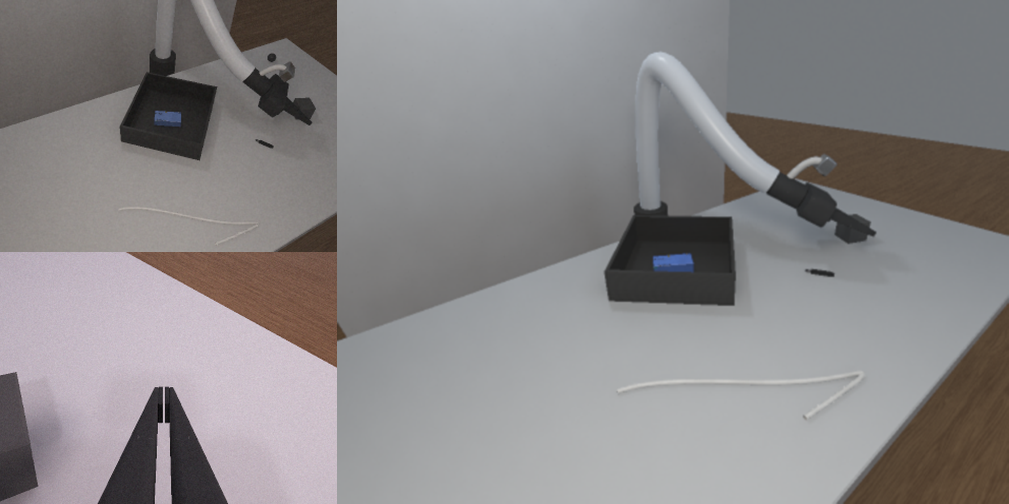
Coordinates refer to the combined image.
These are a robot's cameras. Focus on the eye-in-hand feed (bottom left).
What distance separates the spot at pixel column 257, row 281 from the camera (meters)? I'd say 1.970 m.
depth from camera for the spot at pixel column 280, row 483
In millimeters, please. Maybe 195 mm.
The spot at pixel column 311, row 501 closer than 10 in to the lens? yes
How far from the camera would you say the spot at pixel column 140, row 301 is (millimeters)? The camera is 307 mm from the spot at pixel column 140, row 301.
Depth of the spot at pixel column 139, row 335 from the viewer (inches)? It's roughly 10.5 in from the lens.
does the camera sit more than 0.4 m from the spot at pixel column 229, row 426 no
